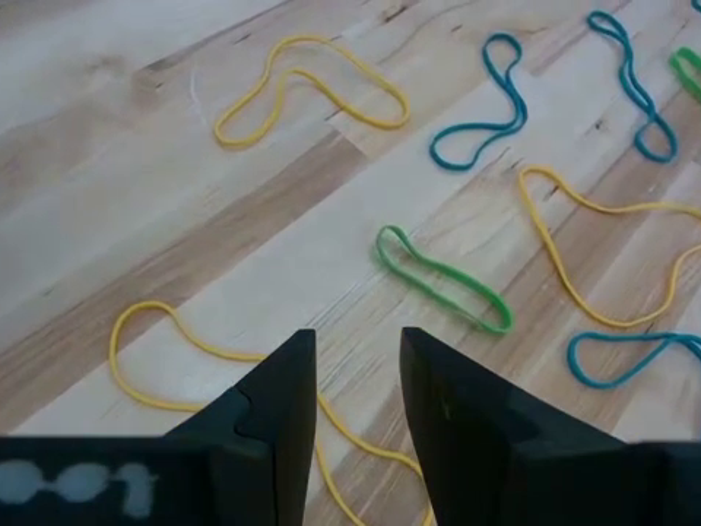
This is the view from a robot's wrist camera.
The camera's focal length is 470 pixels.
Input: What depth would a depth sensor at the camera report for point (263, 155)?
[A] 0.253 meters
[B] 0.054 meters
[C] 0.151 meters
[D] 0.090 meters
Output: [A] 0.253 meters
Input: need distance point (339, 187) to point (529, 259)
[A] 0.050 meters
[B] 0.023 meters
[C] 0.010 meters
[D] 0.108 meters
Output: [D] 0.108 meters
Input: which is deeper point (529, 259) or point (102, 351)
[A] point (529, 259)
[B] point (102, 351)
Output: [A] point (529, 259)
